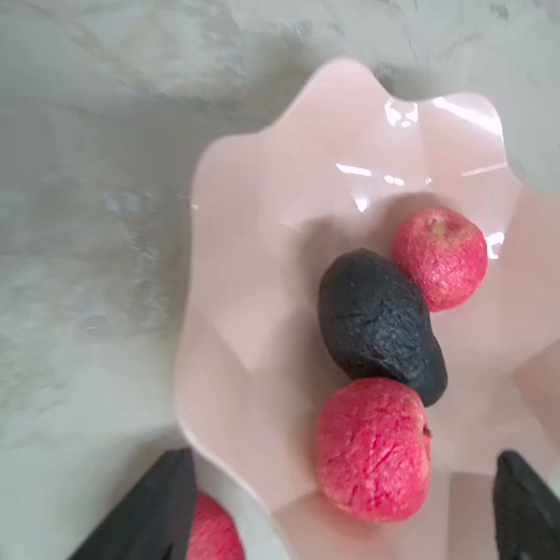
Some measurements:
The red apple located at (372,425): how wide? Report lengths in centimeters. Somewhere near 4.9cm.
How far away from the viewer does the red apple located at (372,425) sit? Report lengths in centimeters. Around 19.0cm.
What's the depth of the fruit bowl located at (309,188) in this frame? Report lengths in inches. It's roughly 10.6in from the lens.
